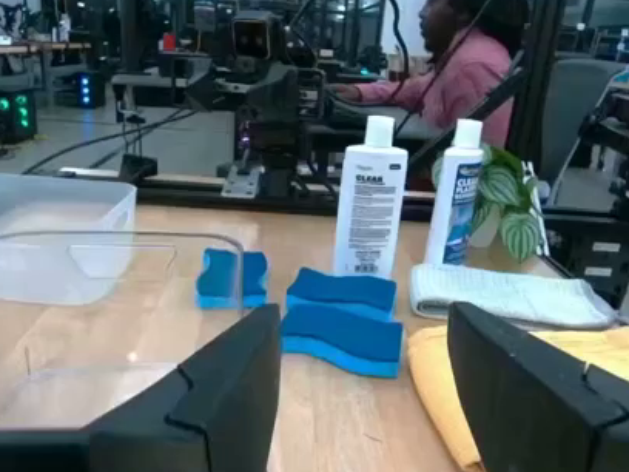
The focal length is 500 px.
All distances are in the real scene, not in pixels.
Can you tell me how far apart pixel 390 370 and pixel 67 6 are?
526.3 cm

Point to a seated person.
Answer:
[447,39]

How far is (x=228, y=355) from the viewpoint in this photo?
7.9 cm

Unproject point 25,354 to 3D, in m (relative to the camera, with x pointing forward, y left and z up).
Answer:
(0.383, 0.223, -0.091)

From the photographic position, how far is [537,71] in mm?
697

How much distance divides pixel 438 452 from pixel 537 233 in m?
0.369

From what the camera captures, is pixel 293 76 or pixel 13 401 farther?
pixel 293 76

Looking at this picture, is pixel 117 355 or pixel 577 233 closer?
pixel 117 355

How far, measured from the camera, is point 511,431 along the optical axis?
0.258 feet

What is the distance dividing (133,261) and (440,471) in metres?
0.389

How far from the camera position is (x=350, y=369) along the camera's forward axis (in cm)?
38.5

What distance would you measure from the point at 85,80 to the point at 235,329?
5557 millimetres

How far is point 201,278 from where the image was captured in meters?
0.491

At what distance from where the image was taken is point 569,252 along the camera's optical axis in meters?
0.796

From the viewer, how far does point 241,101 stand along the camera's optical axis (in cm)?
58.7

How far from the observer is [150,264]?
546mm

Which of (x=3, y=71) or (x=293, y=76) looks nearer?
(x=293, y=76)

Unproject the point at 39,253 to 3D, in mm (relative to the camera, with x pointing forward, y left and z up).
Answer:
(437, 242, -16)
